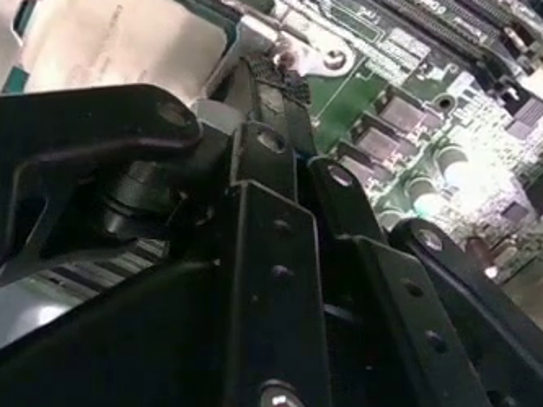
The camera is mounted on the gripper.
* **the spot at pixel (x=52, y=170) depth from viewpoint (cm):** 8.7
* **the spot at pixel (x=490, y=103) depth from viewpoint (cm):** 17.1
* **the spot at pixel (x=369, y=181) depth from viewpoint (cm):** 18.5
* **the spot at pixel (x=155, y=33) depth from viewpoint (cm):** 14.8
